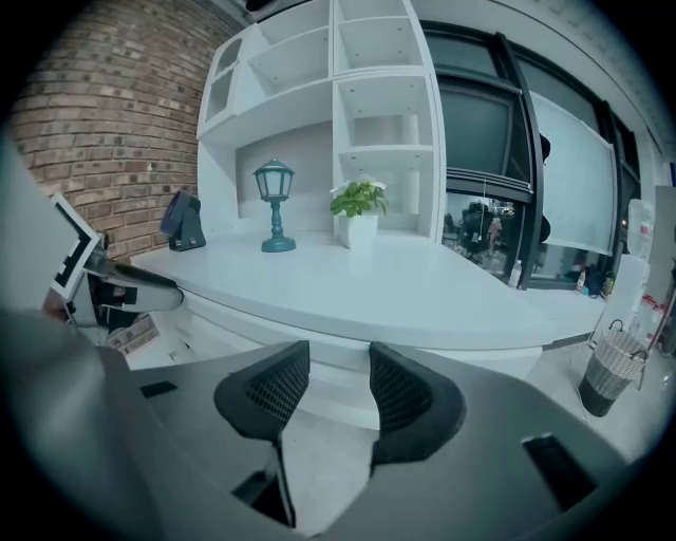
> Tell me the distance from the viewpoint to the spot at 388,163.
467 mm.
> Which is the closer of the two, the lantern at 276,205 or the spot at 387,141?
The lantern at 276,205.
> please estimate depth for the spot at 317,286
155 mm.
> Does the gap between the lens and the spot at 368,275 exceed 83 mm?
Yes.
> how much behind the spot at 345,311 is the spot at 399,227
506 mm.
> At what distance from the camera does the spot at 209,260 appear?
254 mm.
